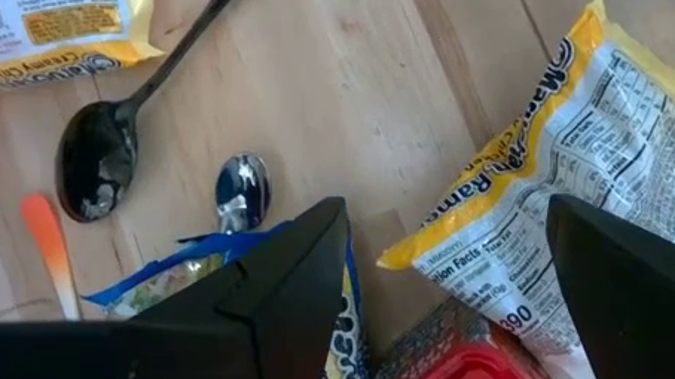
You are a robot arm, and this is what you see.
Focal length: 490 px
Prompt: In image pixels, stepping by dx = x of the black spoon at pixel column 97, row 143 minus x of the ramen packet at pixel column 623, row 140 moves you which way, right or left?
Response: Left.

Prompt: If a divider is placed between the black spoon at pixel column 97, row 143 and the ramen packet at pixel column 623, row 140, on which side of it in the image does the ramen packet at pixel column 623, row 140 end up, left or right?
Response: Right.

